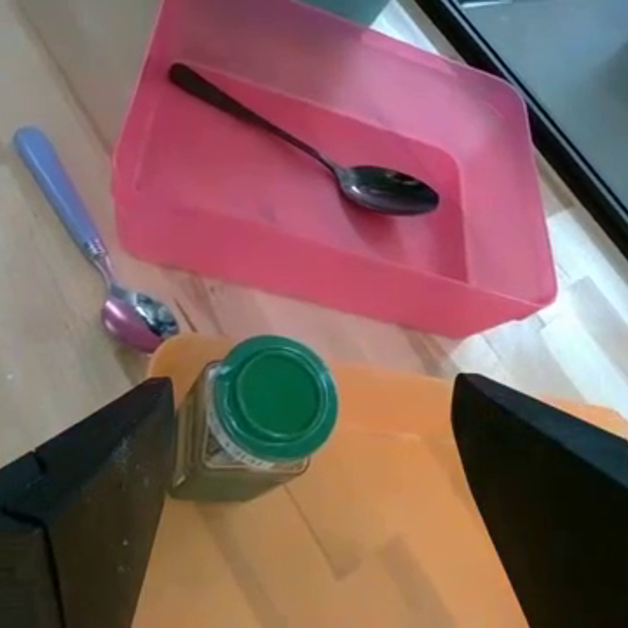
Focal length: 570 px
If you set aside whichever of the purple-handled spoon near column 138, row 320 and the green-lidded jar near column 259, row 409 is farther from the camera, is the purple-handled spoon near column 138, row 320 what remains?
Answer:
no
If the image were flipped left-to-right, on which side of the green-lidded jar near column 259, row 409 would the purple-handled spoon near column 138, row 320 be, right or left?
Answer:
right
To reach the green-lidded jar near column 259, row 409 starting at the purple-handled spoon near column 138, row 320, which would be the wrong way to move in the image, left or right?
Answer:
left
Would a student be correct in claiming the camera is closer to the green-lidded jar near column 259, row 409 than to the purple-handled spoon near column 138, row 320?
Answer:
yes
